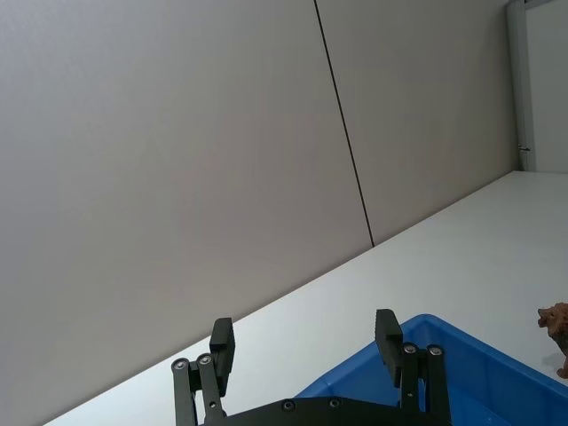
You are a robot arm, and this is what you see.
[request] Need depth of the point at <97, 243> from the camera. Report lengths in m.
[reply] about 0.438m
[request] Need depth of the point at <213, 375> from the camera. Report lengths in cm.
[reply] about 14.5cm
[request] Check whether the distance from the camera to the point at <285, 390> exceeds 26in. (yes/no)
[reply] no
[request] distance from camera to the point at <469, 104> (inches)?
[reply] about 27.0in
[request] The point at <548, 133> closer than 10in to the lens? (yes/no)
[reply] no
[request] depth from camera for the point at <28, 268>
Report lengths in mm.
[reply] about 412mm
